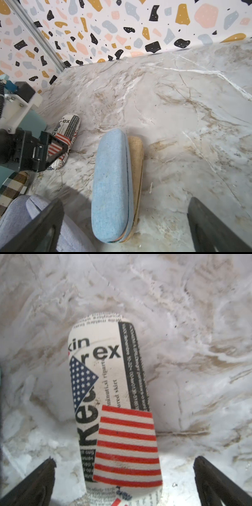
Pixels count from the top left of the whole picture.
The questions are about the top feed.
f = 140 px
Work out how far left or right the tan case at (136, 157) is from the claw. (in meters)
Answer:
0.017 m right
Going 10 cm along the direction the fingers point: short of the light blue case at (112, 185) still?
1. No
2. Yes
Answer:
1.
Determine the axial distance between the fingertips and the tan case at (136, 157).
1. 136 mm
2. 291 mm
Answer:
1.
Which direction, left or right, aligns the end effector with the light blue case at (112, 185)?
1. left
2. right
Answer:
1.
